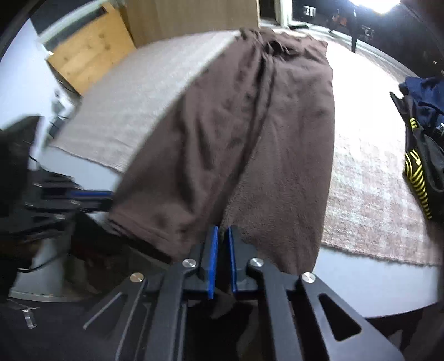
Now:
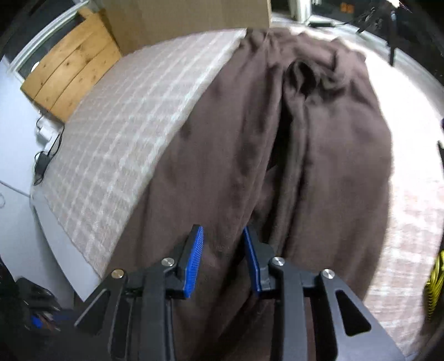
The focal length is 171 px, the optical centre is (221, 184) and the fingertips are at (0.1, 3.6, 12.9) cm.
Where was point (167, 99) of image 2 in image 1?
[170, 80]
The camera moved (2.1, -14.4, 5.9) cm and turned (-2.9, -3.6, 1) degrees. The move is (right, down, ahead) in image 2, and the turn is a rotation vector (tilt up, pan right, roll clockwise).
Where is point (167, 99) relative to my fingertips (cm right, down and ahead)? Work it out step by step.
Match in image 1: (170, 80)
Lens distortion: too large to triangulate
Depth by eye ≈ 26.1 cm
Right of the camera ≈ -9.3 cm
Down from the camera ≈ -14.9 cm
Offset = (right, down, depth) − fingertips = (-9.3, -14.9, 26.1) − (0.1, 3.6, 12.9) = (-9.4, -18.5, 13.2) cm
Between the fingers? no
